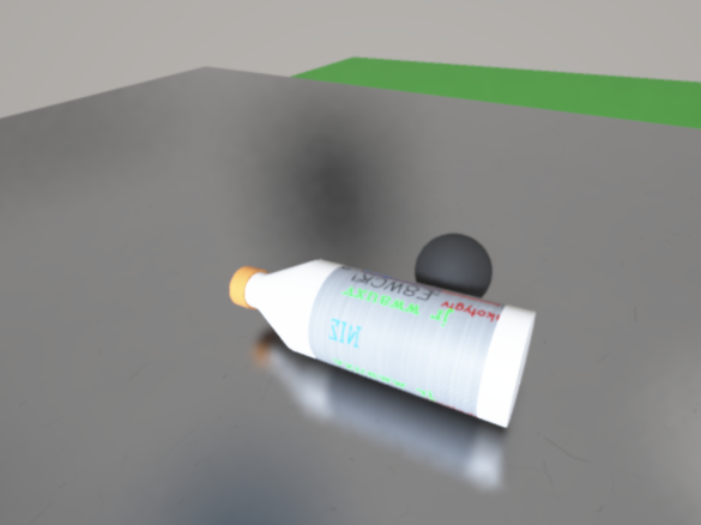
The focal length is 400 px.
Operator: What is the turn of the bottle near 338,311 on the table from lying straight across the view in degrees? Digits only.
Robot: 30
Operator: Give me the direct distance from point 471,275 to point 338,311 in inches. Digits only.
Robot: 3.8
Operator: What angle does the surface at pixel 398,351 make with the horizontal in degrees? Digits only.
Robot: 59
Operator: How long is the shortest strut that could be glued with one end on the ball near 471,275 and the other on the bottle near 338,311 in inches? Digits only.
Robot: 0.5
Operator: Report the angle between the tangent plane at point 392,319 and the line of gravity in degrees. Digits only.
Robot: 60
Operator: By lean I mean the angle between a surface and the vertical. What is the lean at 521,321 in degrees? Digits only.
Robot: 84
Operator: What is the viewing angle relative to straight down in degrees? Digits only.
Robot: 54
